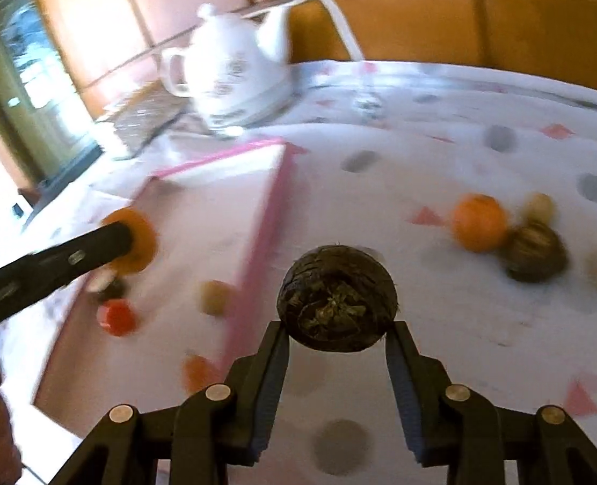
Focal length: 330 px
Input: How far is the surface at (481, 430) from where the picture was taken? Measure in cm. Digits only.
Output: 5.8
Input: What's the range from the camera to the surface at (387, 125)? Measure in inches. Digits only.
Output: 12.4
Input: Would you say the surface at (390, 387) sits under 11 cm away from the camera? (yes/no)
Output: no
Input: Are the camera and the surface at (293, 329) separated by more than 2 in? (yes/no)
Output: yes
